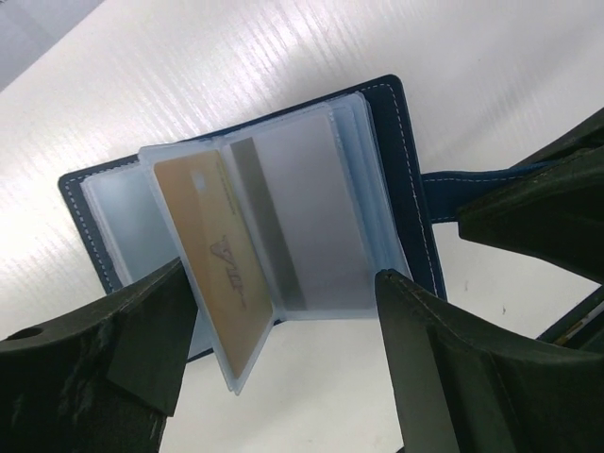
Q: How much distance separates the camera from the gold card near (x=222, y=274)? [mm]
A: Close to 146 millimeters.
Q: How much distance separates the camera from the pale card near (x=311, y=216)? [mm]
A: Close to 158 millimeters.
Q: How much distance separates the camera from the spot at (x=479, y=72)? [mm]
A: Close to 203 millimeters.
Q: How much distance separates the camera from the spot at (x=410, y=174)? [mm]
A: Close to 144 millimeters.
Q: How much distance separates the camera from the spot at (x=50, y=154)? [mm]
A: Close to 159 millimeters.
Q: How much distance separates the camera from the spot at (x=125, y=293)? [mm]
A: Close to 108 millimeters.
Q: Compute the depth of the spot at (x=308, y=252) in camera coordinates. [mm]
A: Close to 165 millimeters.
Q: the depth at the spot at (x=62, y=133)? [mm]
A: It's 159 millimeters away.
